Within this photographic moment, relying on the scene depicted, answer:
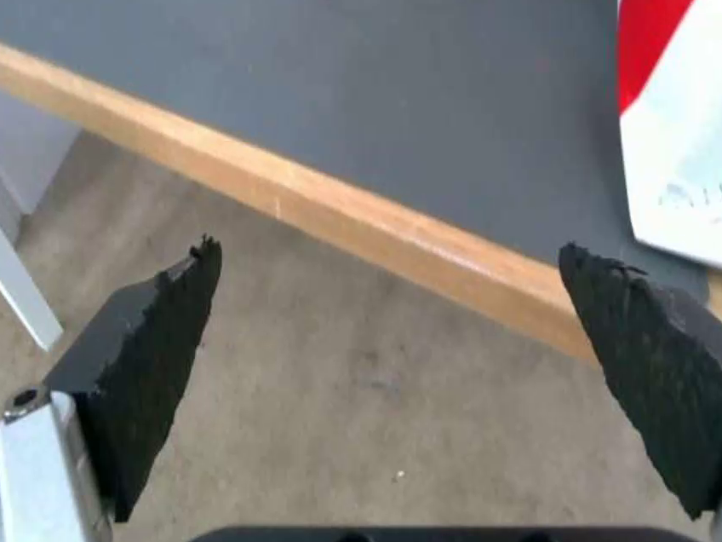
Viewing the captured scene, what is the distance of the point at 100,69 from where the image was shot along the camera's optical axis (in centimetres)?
24.8

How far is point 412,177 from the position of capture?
0.214m

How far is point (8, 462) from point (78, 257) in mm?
1273

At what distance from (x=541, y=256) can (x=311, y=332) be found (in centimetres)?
94.7

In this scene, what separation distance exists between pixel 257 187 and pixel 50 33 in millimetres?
173

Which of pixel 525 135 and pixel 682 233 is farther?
pixel 525 135

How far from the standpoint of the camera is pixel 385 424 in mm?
1005

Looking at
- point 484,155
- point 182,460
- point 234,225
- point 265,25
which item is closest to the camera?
point 484,155

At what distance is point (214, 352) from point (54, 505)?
1.068m

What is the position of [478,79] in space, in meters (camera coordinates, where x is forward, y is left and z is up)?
(0.254, -0.073, 0.089)

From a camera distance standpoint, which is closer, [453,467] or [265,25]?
[265,25]

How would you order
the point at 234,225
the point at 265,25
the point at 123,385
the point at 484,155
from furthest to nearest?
the point at 234,225 → the point at 265,25 → the point at 484,155 → the point at 123,385

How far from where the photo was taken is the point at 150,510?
0.888 meters

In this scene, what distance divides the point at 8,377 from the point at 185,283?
3.886 feet

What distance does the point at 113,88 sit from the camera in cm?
24.1

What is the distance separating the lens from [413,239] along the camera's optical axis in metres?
0.199

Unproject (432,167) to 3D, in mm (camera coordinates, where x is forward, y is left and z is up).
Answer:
(218, -37, 41)

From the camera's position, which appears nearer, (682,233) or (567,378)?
(682,233)

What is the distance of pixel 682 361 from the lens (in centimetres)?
8.1

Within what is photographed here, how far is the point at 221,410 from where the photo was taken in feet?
3.269

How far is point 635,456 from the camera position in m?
0.995

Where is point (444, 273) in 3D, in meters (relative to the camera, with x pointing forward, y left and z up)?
(0.201, -0.040, -0.001)

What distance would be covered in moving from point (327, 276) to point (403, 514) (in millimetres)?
511
